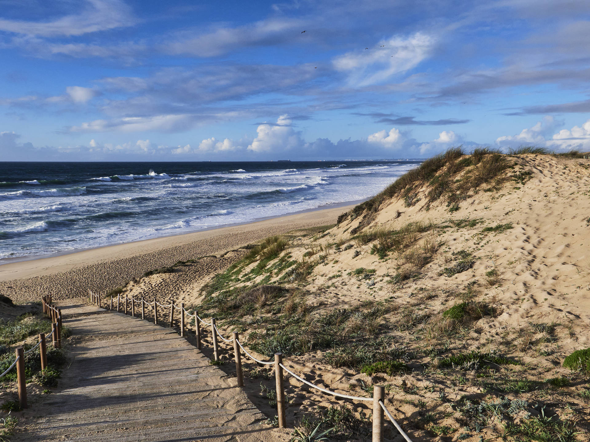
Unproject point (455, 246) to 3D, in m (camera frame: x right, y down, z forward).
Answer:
(4.29, 0.69, 9.57)

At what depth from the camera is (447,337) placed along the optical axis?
6.27m

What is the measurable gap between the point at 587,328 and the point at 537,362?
4.20 feet

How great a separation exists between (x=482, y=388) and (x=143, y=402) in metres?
4.45

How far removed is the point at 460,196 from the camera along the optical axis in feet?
41.2

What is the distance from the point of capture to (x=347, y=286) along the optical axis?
9625 mm

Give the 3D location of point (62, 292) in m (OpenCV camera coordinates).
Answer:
(-11.31, 3.46, 17.41)

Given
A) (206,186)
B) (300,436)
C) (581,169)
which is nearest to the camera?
(300,436)

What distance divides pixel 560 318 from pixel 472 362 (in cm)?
200

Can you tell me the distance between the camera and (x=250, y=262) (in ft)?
51.9

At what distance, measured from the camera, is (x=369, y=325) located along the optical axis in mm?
7098

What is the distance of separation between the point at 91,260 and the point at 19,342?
14.4m

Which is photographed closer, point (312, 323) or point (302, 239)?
point (312, 323)

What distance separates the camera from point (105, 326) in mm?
9734

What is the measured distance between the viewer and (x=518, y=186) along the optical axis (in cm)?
1202

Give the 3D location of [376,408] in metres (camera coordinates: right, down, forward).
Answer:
(0.75, 1.74, 3.32)

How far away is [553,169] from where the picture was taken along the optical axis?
12.8 metres

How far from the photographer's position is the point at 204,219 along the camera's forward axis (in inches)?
1353

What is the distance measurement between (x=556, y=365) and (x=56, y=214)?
40130 mm

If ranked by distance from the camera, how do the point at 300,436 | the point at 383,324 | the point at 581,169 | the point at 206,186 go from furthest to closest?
the point at 206,186, the point at 581,169, the point at 383,324, the point at 300,436

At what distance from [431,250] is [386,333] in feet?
12.1

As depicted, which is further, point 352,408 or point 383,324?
point 383,324

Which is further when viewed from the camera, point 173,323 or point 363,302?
point 173,323
